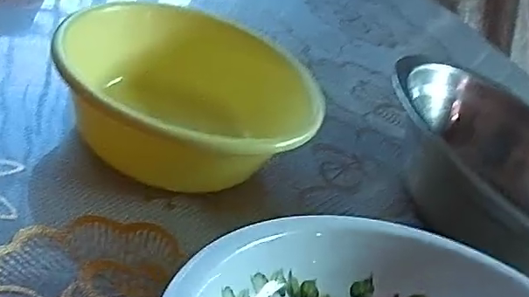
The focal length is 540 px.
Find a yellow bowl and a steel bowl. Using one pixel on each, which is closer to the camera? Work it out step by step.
Yellow bowl: pixel (186, 99), depth ≈ 26.3 cm
Steel bowl: pixel (511, 162), depth ≈ 29.5 cm
Comparison: 26.3 < 29.5
Answer: yellow bowl
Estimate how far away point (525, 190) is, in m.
0.29
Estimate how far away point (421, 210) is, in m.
0.26
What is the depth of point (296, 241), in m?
0.16
